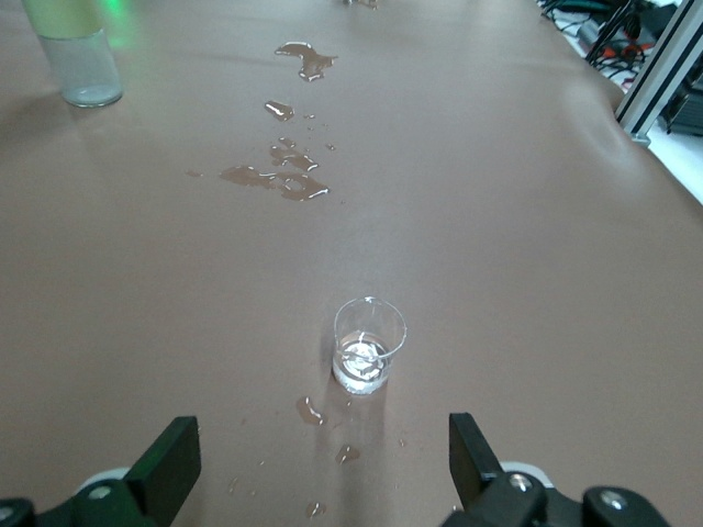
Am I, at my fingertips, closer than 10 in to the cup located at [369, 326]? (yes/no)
yes
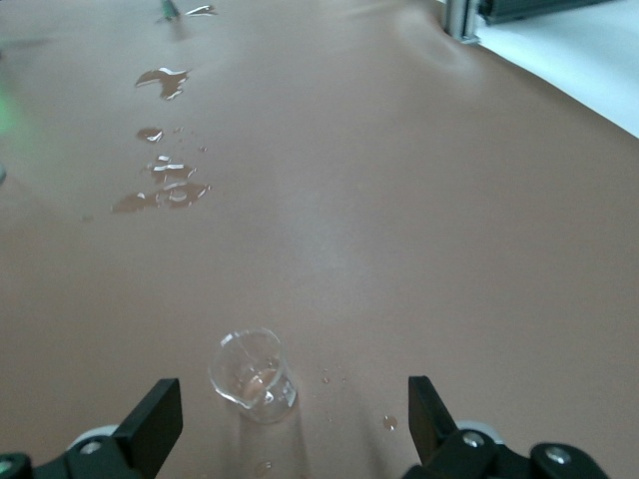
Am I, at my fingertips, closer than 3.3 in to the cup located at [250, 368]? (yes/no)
no
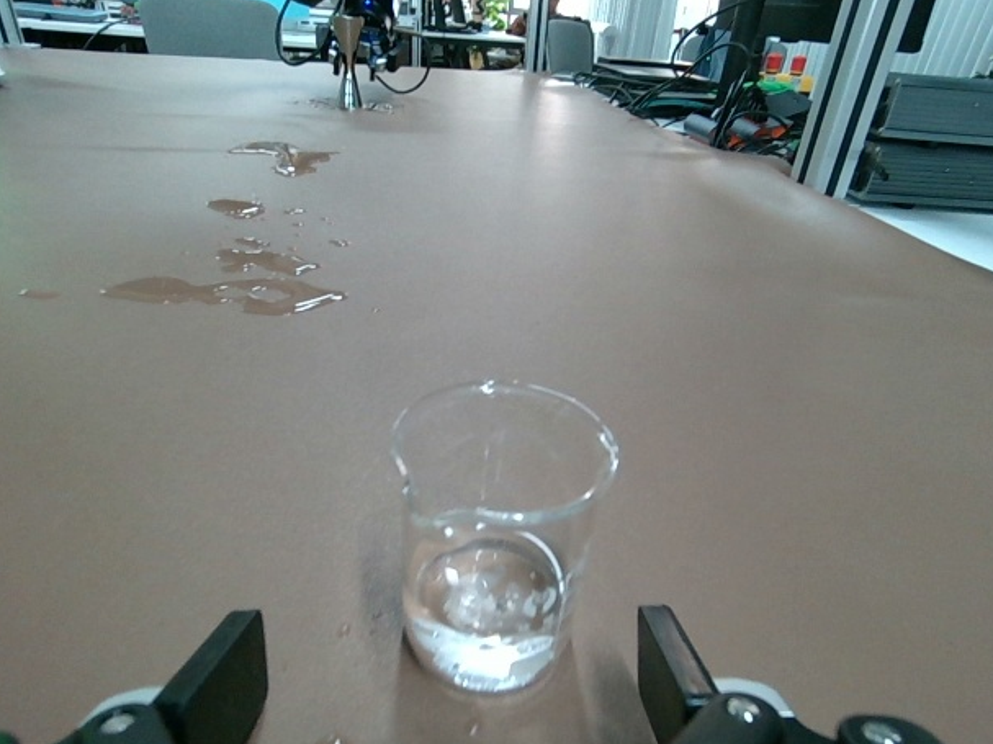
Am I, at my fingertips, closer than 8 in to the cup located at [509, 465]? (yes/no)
yes
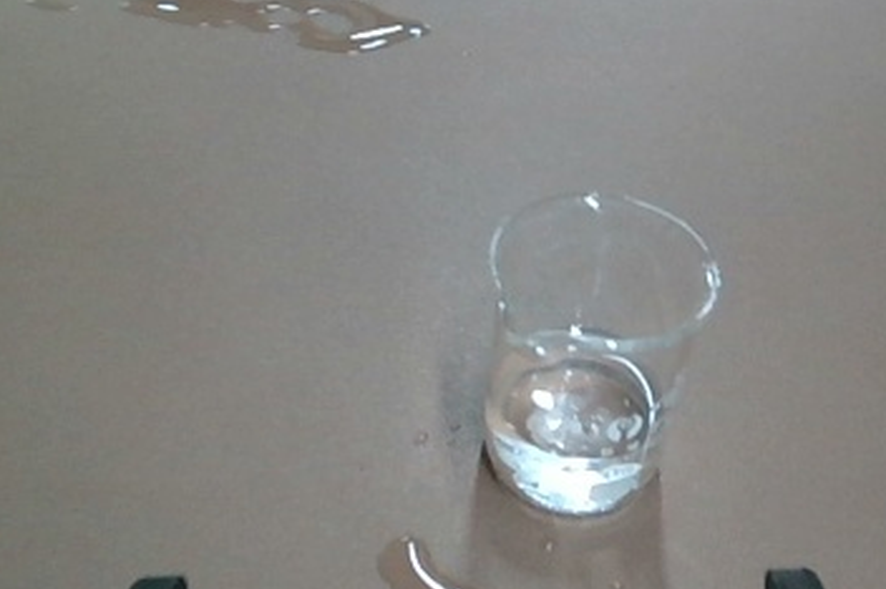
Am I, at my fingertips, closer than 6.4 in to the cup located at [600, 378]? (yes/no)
yes
